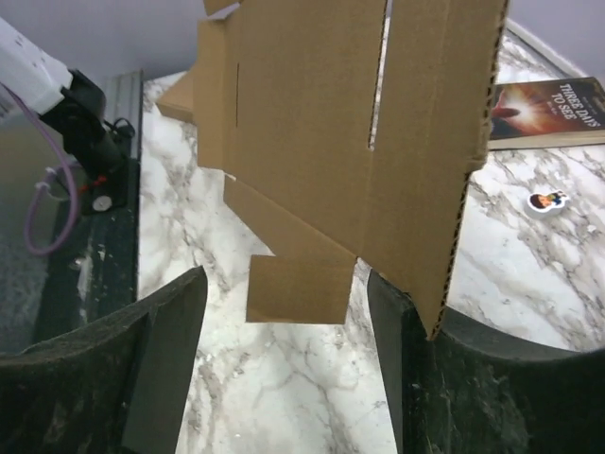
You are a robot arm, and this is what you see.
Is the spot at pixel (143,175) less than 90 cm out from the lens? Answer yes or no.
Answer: Yes.
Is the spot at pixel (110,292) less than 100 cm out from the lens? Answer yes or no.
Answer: Yes.
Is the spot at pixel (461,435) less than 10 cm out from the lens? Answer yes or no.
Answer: Yes.
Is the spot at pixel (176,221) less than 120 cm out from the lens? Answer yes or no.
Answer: Yes.
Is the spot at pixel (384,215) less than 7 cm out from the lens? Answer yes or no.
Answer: No.
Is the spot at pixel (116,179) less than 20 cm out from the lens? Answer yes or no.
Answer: No.
